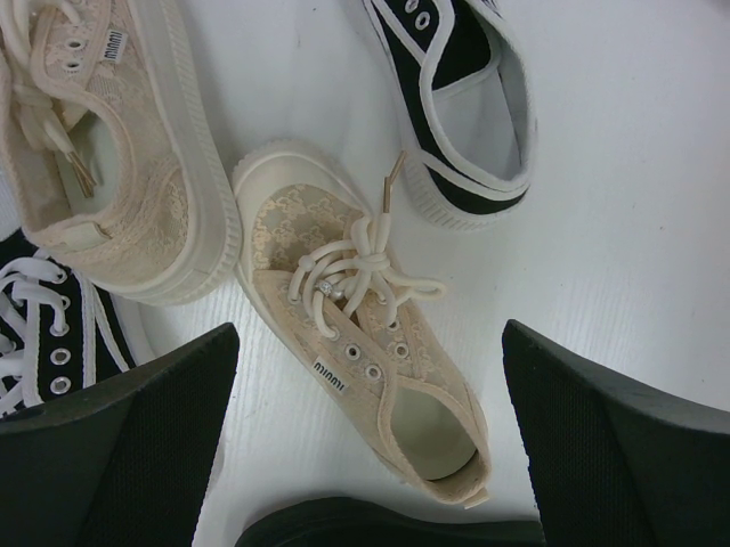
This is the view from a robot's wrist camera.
- How far do I shift left or right to line up with the black-trimmed shoe near (457, 67)?
- right: 5.5 cm
- Test item: indicate whether the beige shoe near (317, 272) is located left or right of the gripper.
- left
- Which side of the fingers is the black shoe near (331, 521) on, and how far over?
- left: 2.5 cm
- Given the gripper's current pointing direction, how far ahead of the fingertips is the beige shoe near (317, 272)?
- 8.2 cm
